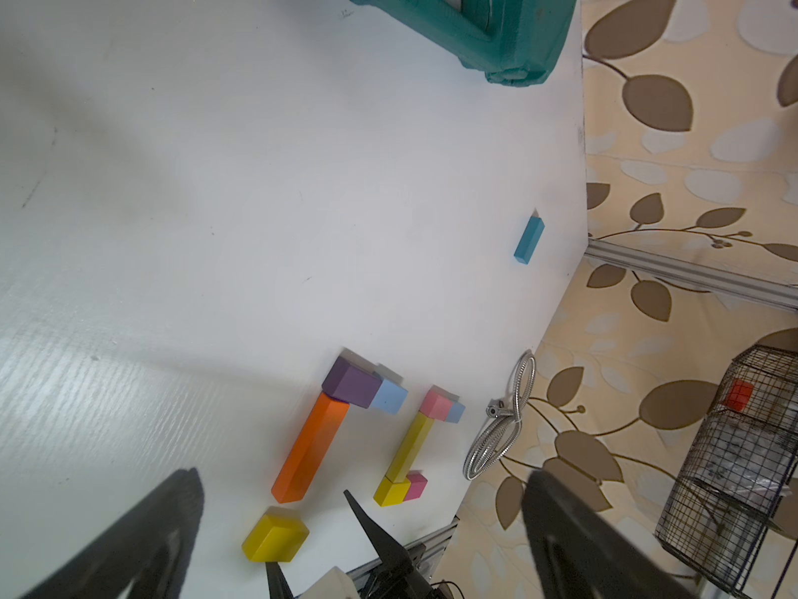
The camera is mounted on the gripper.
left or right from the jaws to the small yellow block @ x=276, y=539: left
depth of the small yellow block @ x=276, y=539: 0.283 metres
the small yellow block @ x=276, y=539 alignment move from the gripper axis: left 0.074 metres, down 0.211 metres
